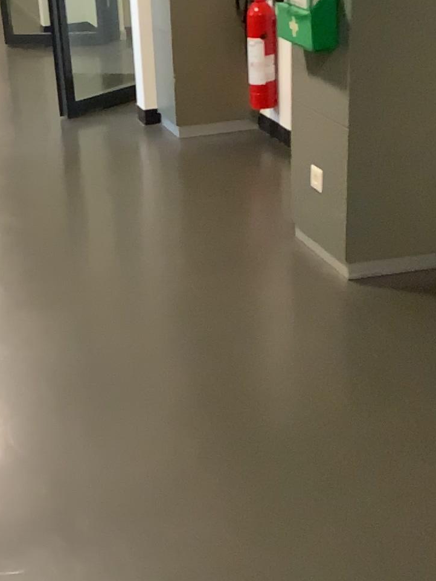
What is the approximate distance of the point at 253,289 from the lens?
11.6ft

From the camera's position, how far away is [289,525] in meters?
2.32

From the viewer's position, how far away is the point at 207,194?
176 inches

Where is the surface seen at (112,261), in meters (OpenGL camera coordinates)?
(-0.42, 0.11, -3.80)

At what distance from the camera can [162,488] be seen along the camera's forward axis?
246 cm

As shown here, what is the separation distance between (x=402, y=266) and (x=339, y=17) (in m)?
0.94

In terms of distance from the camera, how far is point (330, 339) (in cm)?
316

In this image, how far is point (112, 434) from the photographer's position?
8.84ft

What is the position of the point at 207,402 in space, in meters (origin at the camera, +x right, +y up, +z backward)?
(-0.03, -0.33, -2.83)

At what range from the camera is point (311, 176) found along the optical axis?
371cm

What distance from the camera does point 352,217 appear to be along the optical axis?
3450mm

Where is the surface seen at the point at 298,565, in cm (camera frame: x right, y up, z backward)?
(18, -61, -219)

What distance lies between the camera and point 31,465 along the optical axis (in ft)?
8.41
